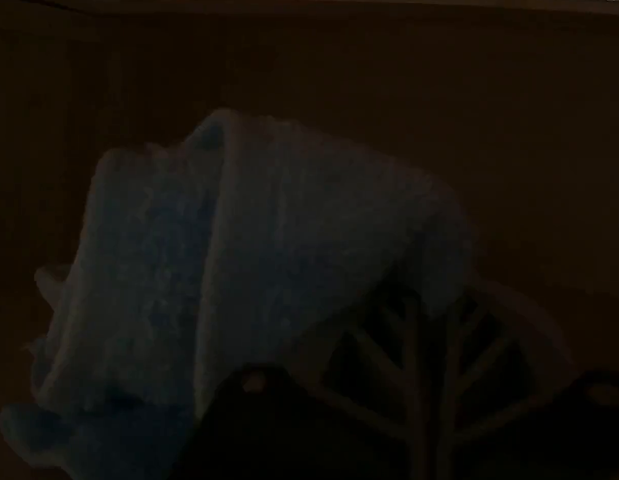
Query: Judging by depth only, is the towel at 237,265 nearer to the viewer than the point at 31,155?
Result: yep
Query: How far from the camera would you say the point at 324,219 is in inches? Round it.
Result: 4 in
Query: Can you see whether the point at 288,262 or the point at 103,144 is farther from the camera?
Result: the point at 103,144
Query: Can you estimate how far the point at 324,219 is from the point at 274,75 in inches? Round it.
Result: 11 in
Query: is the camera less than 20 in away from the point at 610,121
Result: yep
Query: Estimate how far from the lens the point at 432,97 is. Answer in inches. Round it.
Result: 12 in
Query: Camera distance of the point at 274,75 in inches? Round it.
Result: 14 in
